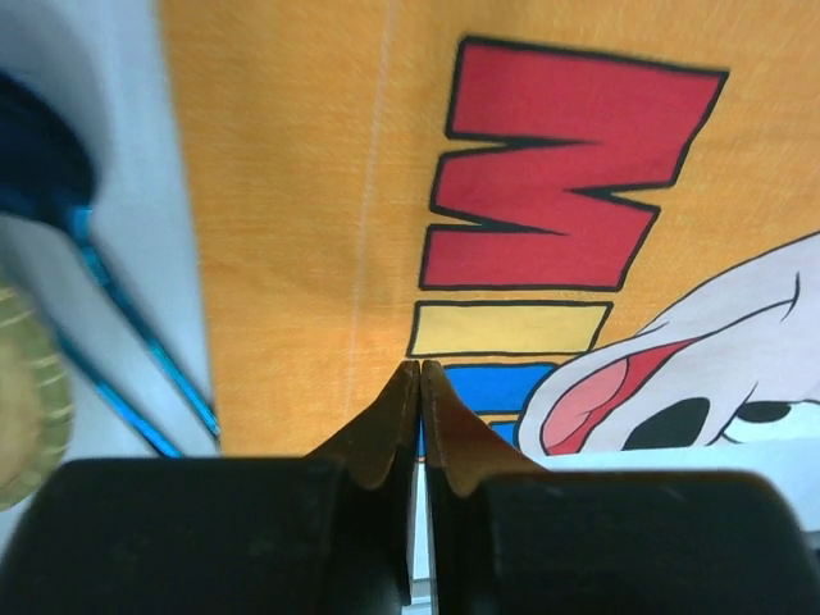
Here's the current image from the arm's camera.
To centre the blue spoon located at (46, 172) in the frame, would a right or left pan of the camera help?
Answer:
Left.
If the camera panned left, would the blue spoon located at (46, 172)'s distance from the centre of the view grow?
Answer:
No.
